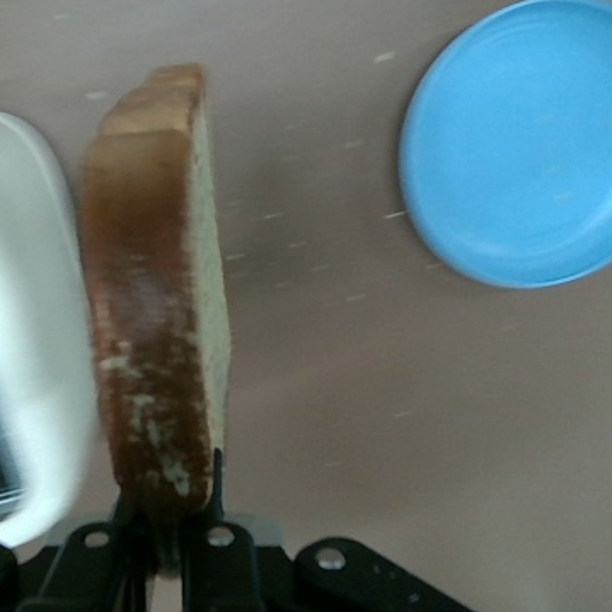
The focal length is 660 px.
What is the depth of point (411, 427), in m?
0.525
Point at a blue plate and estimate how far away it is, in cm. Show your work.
Location: (548, 130)
Endpoints: (523, 2), (570, 279)
Size in the image = √((570 − 523)² + (279 − 2)²) = 281 px
True size ≈ 20.0 cm
Depth = focal length × true size ÷ size in the image = 660 × 20.0 ÷ 281 = 47.0 cm
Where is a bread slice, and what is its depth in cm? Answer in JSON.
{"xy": [150, 253], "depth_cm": 11.1}
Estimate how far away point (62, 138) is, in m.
0.452
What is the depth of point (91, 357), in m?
0.439
